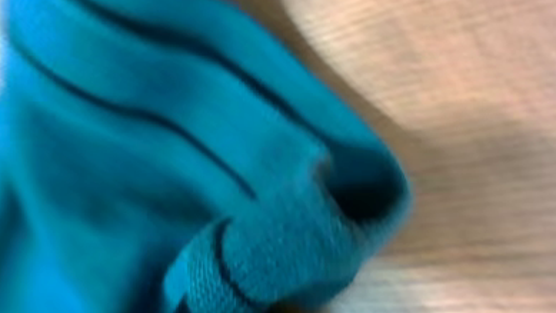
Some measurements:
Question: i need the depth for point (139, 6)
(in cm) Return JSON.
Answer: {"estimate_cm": 10.9}

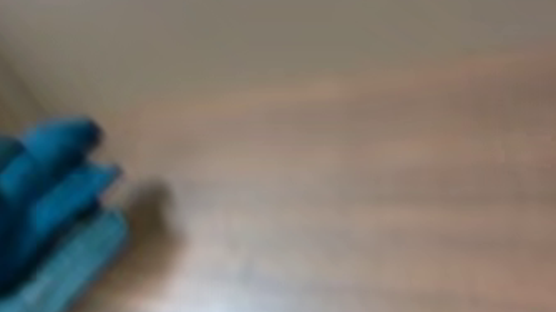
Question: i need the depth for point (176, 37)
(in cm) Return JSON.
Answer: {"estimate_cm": 78.5}

